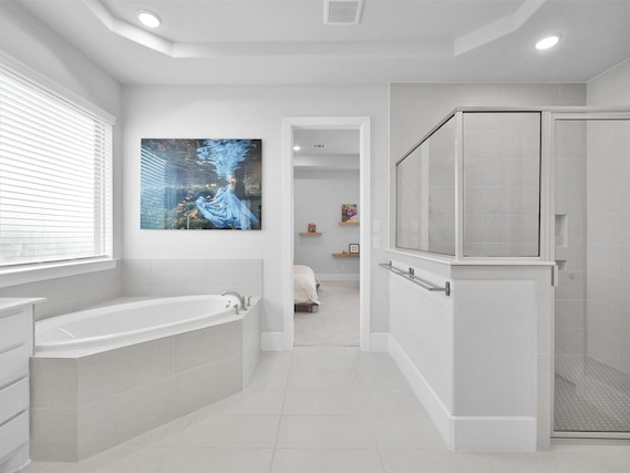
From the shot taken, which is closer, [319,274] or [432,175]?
[432,175]

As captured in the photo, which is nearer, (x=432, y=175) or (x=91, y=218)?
(x=432, y=175)

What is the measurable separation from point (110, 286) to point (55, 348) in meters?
1.33

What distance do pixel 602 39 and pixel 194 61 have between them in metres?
2.99

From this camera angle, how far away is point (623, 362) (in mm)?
1700

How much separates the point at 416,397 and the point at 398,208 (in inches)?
61.1

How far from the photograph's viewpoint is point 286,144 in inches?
118

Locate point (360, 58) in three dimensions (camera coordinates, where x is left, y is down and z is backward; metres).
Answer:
(-0.36, -1.40, -2.53)

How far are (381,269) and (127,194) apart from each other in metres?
2.48

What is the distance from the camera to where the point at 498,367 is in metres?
1.66

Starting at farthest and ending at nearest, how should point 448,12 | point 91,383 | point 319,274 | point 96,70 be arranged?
point 319,274, point 96,70, point 448,12, point 91,383

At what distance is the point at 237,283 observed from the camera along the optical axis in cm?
302

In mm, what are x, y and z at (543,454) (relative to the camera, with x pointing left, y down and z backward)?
(-1137, 1087, -1623)

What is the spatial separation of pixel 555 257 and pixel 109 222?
3300mm

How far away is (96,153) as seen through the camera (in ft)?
8.98

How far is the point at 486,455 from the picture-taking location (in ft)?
5.33

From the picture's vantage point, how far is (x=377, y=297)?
3.03m

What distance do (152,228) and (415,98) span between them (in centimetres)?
272

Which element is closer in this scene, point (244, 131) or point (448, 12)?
point (448, 12)

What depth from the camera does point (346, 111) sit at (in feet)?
9.84

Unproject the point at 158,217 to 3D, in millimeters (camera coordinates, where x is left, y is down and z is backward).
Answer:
(1462, -177, -3004)

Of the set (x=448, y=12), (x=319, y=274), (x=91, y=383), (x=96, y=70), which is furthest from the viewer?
(x=319, y=274)

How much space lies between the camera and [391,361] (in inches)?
110
